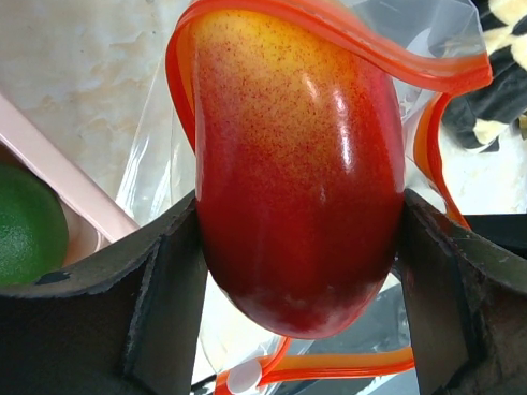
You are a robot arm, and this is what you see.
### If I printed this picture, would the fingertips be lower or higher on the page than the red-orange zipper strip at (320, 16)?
lower

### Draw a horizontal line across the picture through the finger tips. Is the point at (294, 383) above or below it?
below

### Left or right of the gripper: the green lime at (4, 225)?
left

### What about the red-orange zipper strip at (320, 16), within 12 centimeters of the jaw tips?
yes

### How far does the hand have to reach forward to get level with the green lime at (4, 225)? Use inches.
1.1 inches

